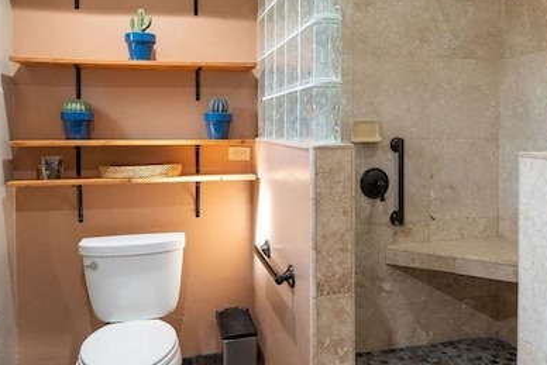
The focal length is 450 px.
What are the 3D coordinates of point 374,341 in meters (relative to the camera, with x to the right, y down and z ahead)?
(0.58, 0.90, 2.64)

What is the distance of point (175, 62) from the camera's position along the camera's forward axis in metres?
2.16

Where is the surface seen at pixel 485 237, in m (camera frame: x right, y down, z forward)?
(1.25, 0.32, 2.64)

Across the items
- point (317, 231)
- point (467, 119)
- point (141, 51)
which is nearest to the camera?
point (317, 231)

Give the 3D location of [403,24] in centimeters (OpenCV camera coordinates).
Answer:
(74, -90, 245)

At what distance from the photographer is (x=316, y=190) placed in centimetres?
140

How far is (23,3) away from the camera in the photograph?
221 cm

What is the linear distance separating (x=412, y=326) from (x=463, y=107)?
131 centimetres

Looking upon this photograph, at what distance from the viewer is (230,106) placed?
8.05 feet

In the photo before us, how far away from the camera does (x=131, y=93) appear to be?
2351 millimetres

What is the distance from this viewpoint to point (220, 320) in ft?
7.84

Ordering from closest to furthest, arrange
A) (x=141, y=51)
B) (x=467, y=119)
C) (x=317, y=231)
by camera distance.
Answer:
(x=317, y=231)
(x=141, y=51)
(x=467, y=119)

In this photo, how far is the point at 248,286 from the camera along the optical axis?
2.56 m

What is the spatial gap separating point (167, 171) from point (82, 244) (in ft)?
1.63

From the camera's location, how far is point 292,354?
1723 millimetres

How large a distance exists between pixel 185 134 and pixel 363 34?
1123 millimetres

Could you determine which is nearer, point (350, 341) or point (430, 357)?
point (350, 341)

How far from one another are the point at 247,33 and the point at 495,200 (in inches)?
69.2

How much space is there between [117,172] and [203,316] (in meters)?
0.91

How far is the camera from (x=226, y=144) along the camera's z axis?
2.33m

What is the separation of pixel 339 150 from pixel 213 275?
1373mm

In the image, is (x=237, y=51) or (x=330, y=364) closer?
(x=330, y=364)
